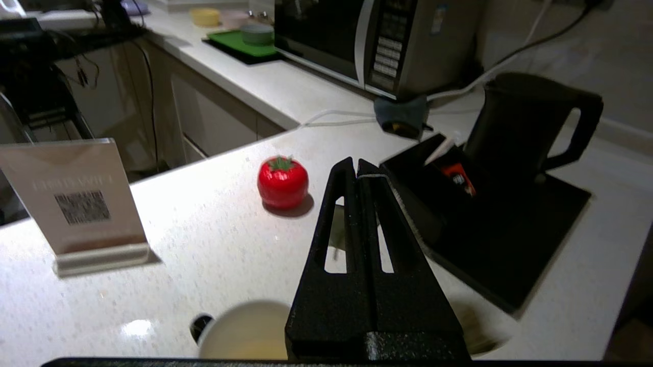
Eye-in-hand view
Q: Find the black kettle in the camera frame (x forward, y left, z up) and report its coordinates in cm.
A: (48.7, -29.8, 12.8)
Q: Where in 3D space is the QR sign, relative to the camera? Use the camera axes x forward, y left, z up and give the answer in cm.
A: (36.6, 27.3, -1.6)
